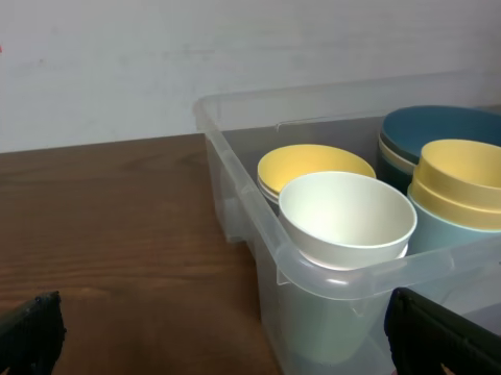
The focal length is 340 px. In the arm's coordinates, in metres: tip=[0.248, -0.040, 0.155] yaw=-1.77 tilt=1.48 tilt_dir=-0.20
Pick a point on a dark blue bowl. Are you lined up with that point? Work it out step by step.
Dark blue bowl: at (418, 125)
Going straight down, the gripper lands: below the picture
Error right in the picture ≈ 0.246 m
Error up in the picture ≈ 0.331 m
Picture right, in the arm's axes = (cos(yaw), sin(yaw)) = (cos(-1.77), sin(-1.77)) = (-0.198, -0.980)
Picture up, in the arm's axes = (-sin(yaw), cos(yaw)) = (0.980, -0.198)
Move = error right * picture right + error up * picture up = 0.246 * (-0.198, -0.980) + 0.331 * (0.980, -0.198) = (0.276, -0.307) m
New position = tip + move = (0.248, -0.040) + (0.276, -0.307) = (0.524, -0.347) m
Length of the move = sqrt(0.276^2 + (-0.307)^2) = 0.413 m
Lined up (within 0.02 m)? 0.413 >= 0.02, so no
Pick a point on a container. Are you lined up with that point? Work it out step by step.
Container: at (482, 277)
Going straight down, the gripper lands: below the picture
Error right in the picture ≈ 0.154 m
Error up in the picture ≈ 0.075 m
Picture right, in the arm's axes = (cos(yaw), sin(yaw)) = (cos(-1.77), sin(-1.77)) = (-0.198, -0.980)
Picture up, in the arm's axes = (-sin(yaw), cos(yaw)) = (0.980, -0.198)
Move = error right * picture right + error up * picture up = 0.154 * (-0.198, -0.980) + 0.075 * (0.980, -0.198) = (0.043, -0.166) m
New position = tip + move = (0.248, -0.040) + (0.043, -0.166) = (0.291, -0.206) m
Length of the move = sqrt(0.043^2 + (-0.166)^2) = 0.171 m
Lined up (within 0.02 m)? 0.171 >= 0.02, so no
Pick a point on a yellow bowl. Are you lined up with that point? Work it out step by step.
Yellow bowl: at (294, 160)
Going straight down, the gripper lands: below the picture
Error right in the picture ≈ 0.086 m
Error up in the picture ≈ 0.276 m
Picture right, in the arm's axes = (cos(yaw), sin(yaw)) = (cos(-1.77), sin(-1.77)) = (-0.198, -0.980)
Picture up, in the arm's axes = (-sin(yaw), cos(yaw)) = (0.980, -0.198)
Move = error right * picture right + error up * picture up = 0.086 * (-0.198, -0.980) + 0.276 * (0.980, -0.198) = (0.253, -0.139) m
New position = tip + move = (0.248, -0.040) + (0.253, -0.139) = (0.501, -0.179) m
Length of the move = sqrt(0.253^2 + (-0.139)^2) = 0.289 m
Lined up (within 0.02 m)? 0.289 >= 0.02, so no
